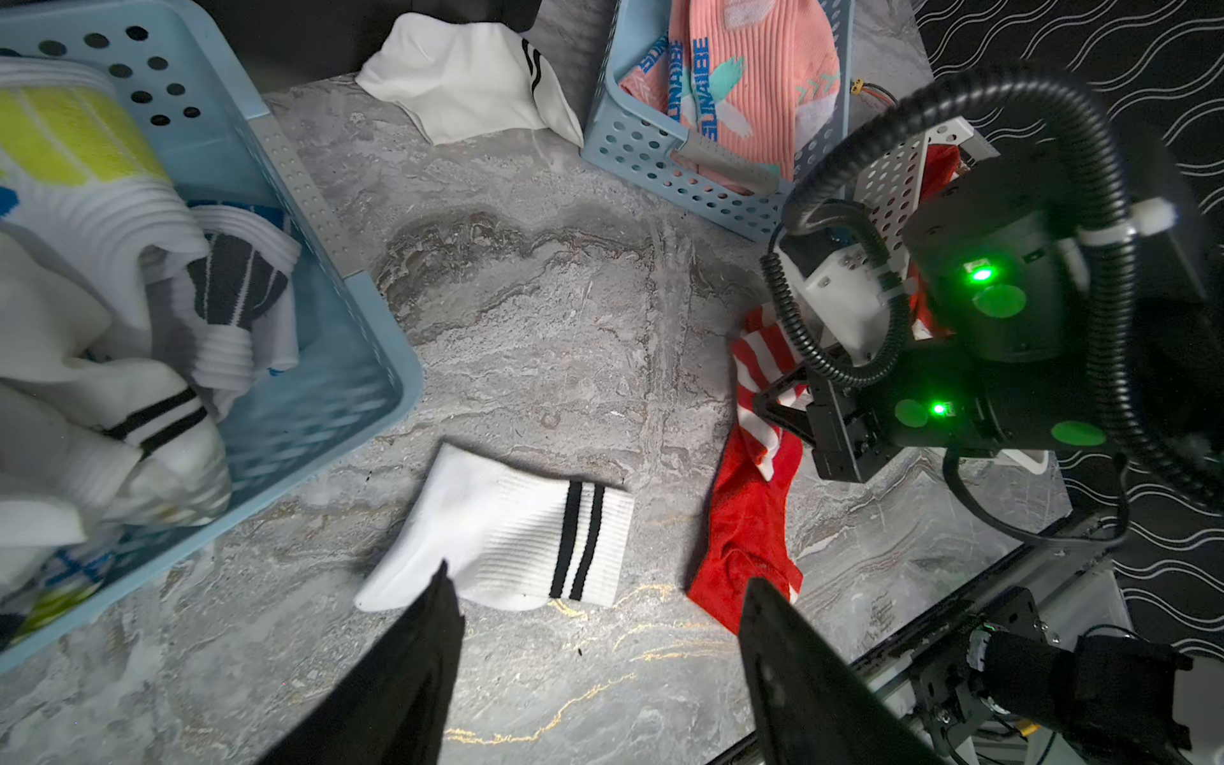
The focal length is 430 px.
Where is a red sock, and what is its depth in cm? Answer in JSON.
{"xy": [762, 452], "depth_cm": 34.2}
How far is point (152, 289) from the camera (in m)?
0.190
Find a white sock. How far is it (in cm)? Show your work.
Pixel: (507, 524)
Edge pixels: (403, 526), (617, 584)
Span in the image = √((617 - 403)² + (584 - 526)²) = 222 px
True span ≈ 14.2 cm
Depth = focal length · true span / span in the image = 430 · 14.2 / 222 = 27.5 cm
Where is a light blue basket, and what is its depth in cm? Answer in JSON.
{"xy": [312, 412], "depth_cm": 24.9}
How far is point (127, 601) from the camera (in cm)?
21.2
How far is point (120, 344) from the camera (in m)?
0.182
